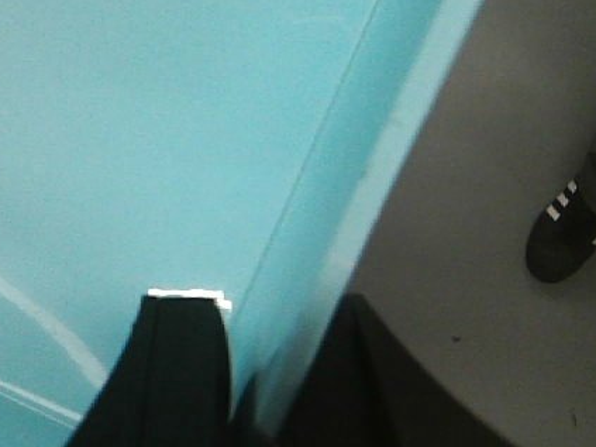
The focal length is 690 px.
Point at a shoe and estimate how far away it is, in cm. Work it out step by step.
Pixel: (565, 237)
Endpoints: (541, 215), (588, 257)
Apparent span = sqrt((588 - 541)^2 + (257 - 215)^2) = 63 px
True span: about 10.2 cm
Depth = focal length * true span / apparent span = 690 * 10.2 / 63 = 111.7 cm
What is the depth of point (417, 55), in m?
0.107
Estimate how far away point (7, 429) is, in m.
0.191
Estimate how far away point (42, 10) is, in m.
0.182
